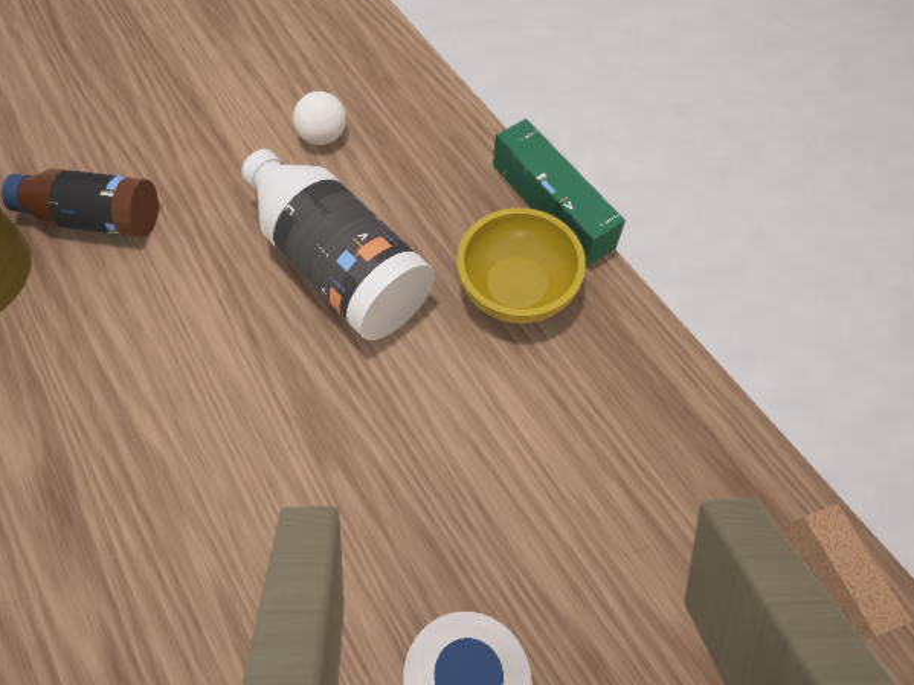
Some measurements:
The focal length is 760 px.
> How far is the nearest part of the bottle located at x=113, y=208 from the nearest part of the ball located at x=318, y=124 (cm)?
12.2
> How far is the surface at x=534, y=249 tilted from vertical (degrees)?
51
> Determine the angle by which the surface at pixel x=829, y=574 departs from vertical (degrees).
1
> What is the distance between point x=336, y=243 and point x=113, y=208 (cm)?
18.4
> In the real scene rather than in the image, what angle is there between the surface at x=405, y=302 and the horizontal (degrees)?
90
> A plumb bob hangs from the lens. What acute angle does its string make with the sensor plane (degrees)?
64
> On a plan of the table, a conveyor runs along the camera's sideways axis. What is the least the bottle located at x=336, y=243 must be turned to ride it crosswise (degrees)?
44
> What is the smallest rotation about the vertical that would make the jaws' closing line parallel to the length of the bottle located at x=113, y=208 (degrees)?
12
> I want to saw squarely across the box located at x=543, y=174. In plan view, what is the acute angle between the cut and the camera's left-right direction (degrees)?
35
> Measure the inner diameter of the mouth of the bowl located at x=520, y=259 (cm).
7.9
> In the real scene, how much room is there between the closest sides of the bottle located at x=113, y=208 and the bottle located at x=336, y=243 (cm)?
7.4
